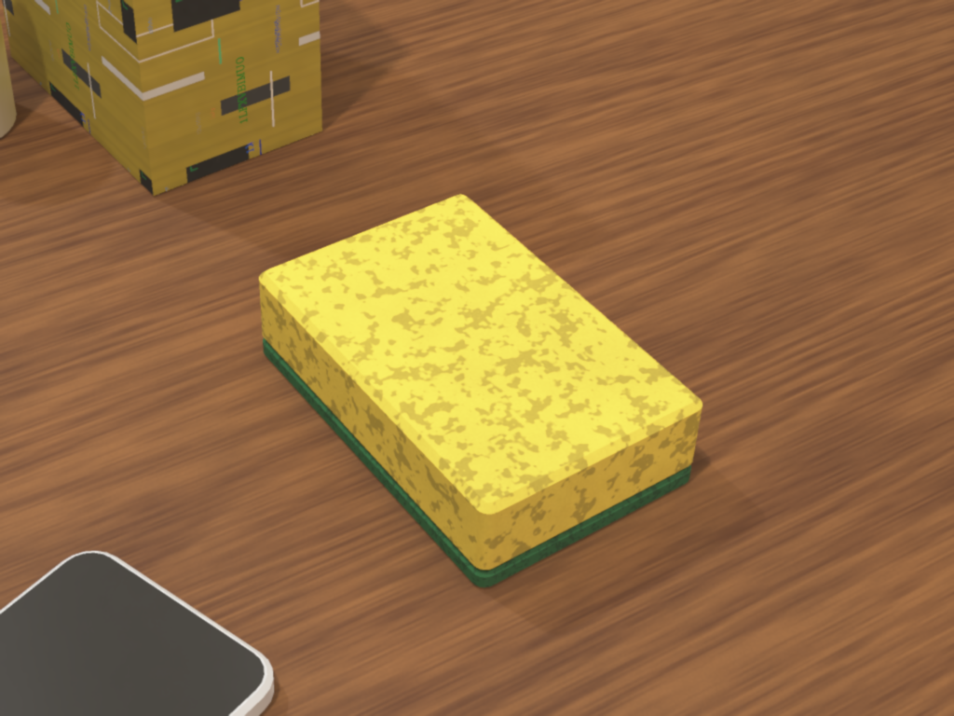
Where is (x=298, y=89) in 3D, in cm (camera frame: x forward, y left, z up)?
(57.8, 6.0, 9.1)

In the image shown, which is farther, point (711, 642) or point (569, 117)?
point (569, 117)

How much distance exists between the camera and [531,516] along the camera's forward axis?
17.19 inches

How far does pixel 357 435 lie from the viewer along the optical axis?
472 mm

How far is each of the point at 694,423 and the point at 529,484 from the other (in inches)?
2.16

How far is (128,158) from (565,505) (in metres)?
0.215

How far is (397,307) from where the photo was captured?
0.480m

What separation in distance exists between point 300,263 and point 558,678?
14.5cm

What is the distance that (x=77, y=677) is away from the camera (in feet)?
1.341

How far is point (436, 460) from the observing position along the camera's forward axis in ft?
1.435

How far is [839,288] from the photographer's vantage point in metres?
0.544

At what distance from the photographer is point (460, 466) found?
17.11 inches

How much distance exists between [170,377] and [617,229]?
0.514 feet

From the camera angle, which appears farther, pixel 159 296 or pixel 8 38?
pixel 8 38

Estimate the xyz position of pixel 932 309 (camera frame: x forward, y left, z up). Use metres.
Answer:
(0.538, -0.143, 0.015)

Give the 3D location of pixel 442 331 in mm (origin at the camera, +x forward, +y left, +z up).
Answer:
(473, 10, 7)

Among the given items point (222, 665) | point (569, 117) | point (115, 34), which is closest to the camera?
point (222, 665)

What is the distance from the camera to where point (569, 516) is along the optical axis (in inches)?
17.64

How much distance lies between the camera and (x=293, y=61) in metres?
0.569

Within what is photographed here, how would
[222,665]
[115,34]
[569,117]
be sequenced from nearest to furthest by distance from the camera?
[222,665]
[115,34]
[569,117]

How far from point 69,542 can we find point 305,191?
166 mm

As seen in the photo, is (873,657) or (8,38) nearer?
(873,657)

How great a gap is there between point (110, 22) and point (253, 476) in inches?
6.35
